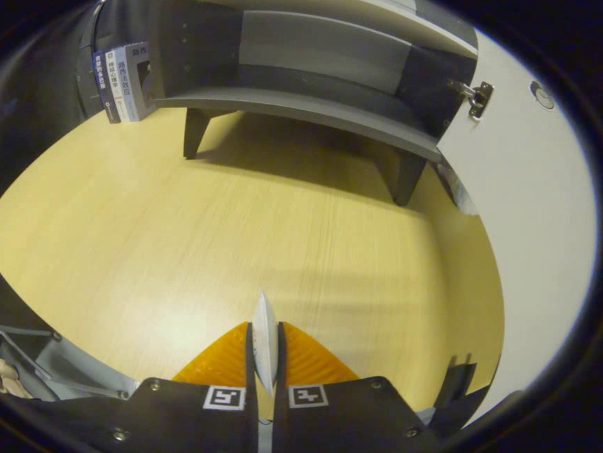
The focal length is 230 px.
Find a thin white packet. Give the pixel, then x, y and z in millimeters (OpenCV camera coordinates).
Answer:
(265,339), at (-17, 69, 107)

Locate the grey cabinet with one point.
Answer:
(304, 56)

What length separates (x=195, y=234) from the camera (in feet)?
0.76

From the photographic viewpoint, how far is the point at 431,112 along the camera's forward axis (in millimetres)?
266

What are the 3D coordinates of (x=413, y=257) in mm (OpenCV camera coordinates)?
(145, 43, 268)

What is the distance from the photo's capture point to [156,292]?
186 mm

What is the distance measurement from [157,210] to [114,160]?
0.18m

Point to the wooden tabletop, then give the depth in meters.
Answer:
(206, 231), 0.236 meters

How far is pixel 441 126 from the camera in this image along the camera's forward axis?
238mm

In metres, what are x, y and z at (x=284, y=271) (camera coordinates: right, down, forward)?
(-0.016, 0.052, 0.227)

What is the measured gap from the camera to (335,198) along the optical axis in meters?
0.30

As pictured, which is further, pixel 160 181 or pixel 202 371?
pixel 160 181

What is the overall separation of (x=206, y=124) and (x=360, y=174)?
0.790ft

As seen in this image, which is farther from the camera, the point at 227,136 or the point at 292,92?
the point at 227,136

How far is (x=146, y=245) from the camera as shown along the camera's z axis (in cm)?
21.1

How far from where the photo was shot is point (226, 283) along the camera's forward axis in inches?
8.18

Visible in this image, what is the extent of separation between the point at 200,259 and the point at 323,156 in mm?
253

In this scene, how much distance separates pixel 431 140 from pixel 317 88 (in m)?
0.18

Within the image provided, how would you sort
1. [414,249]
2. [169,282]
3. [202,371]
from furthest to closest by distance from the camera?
[414,249]
[169,282]
[202,371]

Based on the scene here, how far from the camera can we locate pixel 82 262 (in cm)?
17.8
